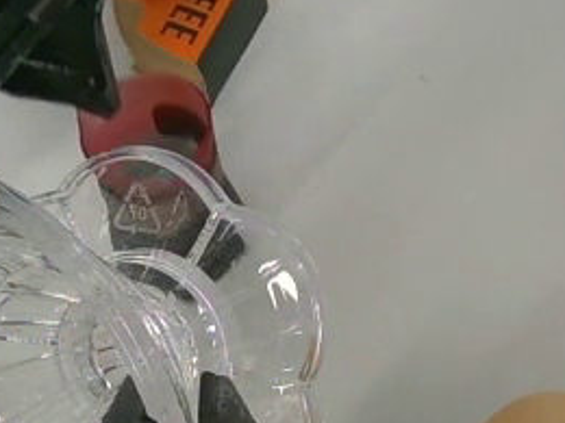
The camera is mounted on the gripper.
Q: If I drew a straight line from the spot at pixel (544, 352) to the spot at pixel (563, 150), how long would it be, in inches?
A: 5.7 in
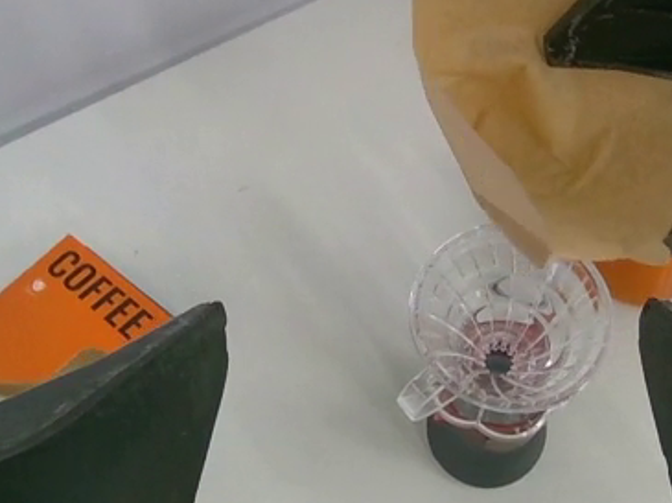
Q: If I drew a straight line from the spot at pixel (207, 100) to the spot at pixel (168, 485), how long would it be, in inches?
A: 25.4 in
